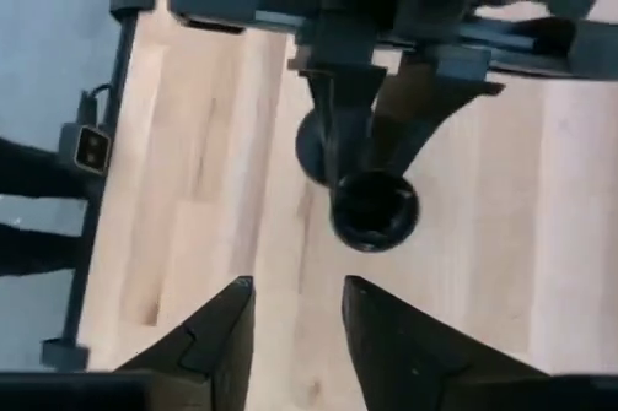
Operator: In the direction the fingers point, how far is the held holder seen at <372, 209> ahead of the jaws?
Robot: 56 mm
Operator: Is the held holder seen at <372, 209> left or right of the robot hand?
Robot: Right
